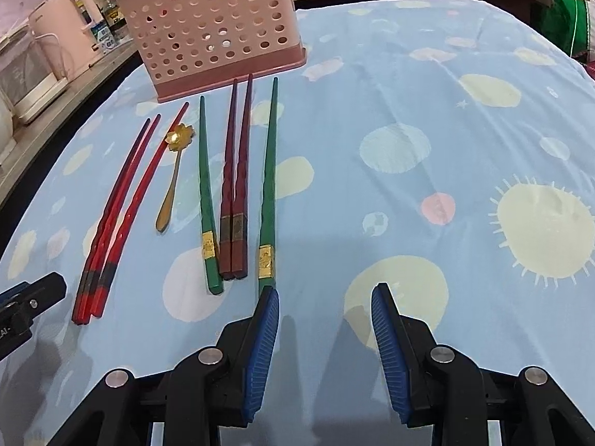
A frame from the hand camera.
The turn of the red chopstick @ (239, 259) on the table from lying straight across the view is 85°.
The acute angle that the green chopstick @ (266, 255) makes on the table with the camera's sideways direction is 88°.
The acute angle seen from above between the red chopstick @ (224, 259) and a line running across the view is 83°.
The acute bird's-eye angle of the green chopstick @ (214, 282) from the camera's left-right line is 75°.
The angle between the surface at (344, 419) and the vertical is 90°.
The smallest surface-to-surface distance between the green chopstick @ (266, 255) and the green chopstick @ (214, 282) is 21mm.
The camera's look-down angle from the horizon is 49°.
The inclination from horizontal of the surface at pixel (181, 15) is 88°.
